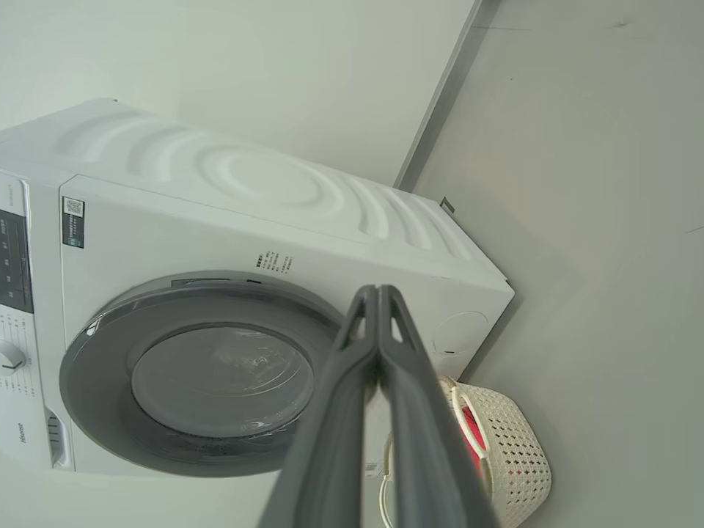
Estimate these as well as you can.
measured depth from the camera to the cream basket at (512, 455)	47.4 cm
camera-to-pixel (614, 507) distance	40.2 cm
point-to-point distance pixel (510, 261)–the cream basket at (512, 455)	38.2 cm
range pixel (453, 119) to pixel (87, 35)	98.7 cm
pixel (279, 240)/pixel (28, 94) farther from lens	pixel (28, 94)
